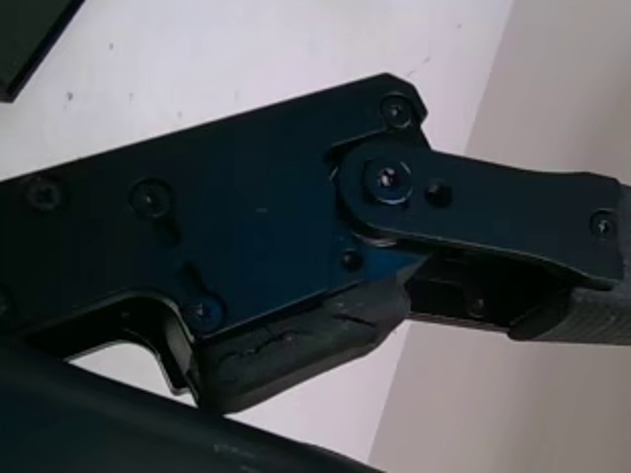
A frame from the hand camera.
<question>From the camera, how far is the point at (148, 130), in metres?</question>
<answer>0.366 metres</answer>
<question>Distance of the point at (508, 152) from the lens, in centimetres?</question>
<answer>101.8 centimetres</answer>
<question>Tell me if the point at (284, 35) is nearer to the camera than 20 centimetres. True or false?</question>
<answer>False</answer>
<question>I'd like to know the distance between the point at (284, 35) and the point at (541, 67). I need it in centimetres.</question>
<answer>71.3 centimetres</answer>
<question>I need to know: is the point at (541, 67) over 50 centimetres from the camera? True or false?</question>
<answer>True</answer>
